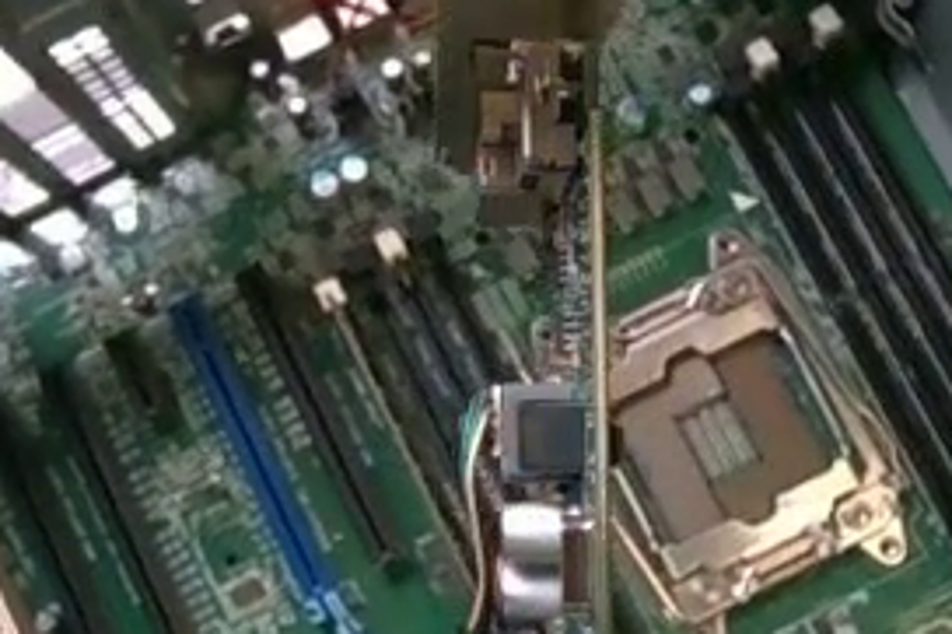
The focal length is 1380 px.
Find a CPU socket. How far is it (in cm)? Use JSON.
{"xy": [754, 446], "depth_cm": 37.8}
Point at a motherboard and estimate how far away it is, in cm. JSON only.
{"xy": [138, 471], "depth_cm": 38.7}
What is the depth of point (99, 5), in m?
0.297
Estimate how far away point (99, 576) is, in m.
0.384
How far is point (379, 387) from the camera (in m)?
0.385
